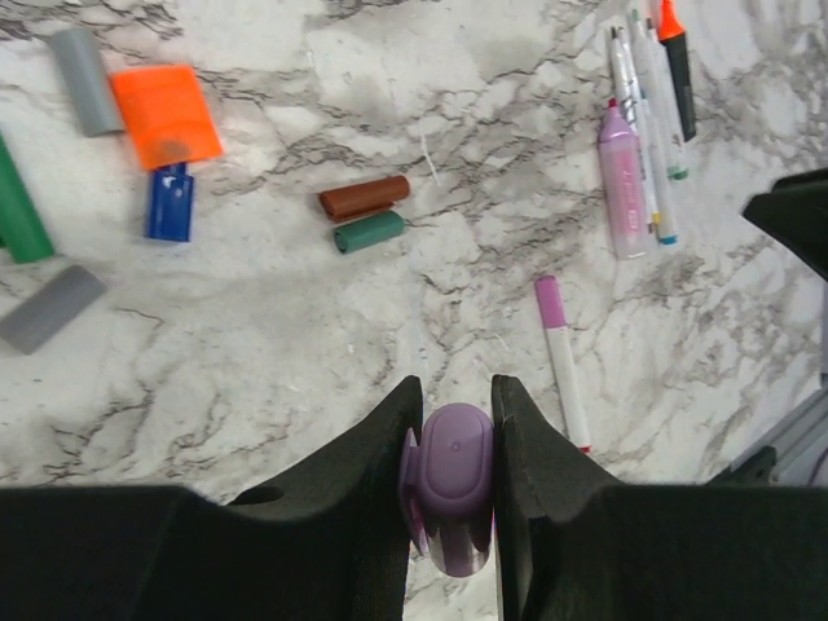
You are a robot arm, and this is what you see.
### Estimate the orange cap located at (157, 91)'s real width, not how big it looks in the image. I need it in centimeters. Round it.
3cm

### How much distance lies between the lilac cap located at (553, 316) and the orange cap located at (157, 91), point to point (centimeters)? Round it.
22cm

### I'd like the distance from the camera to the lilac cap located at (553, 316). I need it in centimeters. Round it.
33cm

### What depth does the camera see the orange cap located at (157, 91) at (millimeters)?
182mm

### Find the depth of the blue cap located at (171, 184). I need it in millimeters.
190mm

